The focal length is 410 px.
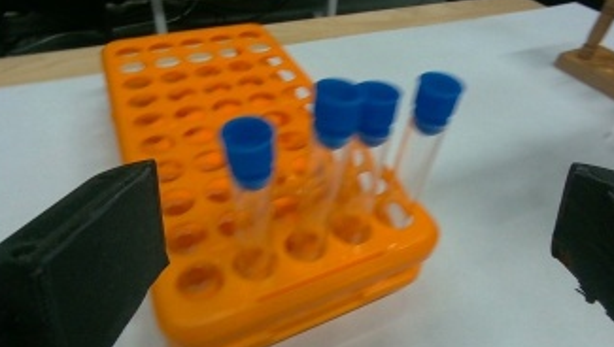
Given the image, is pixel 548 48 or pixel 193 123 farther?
pixel 548 48

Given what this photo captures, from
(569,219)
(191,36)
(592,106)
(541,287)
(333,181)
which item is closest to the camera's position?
(569,219)

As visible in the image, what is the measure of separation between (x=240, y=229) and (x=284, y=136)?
3.66 inches

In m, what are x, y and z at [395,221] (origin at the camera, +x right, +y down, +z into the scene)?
(0.040, 0.022, 0.185)

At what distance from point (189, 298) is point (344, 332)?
81 mm

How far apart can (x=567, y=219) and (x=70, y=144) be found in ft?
0.990

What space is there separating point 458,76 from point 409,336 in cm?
27.9

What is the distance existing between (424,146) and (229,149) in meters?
0.080

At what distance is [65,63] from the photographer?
15.68 inches

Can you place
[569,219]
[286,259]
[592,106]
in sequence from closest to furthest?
[569,219]
[286,259]
[592,106]

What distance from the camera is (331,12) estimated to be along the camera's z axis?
1837 millimetres

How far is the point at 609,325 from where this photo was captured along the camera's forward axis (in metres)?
0.208

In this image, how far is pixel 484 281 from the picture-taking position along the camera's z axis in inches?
8.79

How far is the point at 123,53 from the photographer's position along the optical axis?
0.968 feet

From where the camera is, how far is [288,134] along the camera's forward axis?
0.764 feet

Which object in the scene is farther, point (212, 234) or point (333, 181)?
point (212, 234)

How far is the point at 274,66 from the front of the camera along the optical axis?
0.286 m

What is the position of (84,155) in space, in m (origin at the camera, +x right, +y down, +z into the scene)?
(-0.151, -0.012, 0.281)

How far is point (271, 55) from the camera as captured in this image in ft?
0.984

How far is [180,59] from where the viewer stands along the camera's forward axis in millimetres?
290

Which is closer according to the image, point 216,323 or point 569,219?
point 569,219

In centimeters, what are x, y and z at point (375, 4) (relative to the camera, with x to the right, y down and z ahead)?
(37.5, -93.2, 221.8)

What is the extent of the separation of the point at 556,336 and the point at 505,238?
0.203 feet
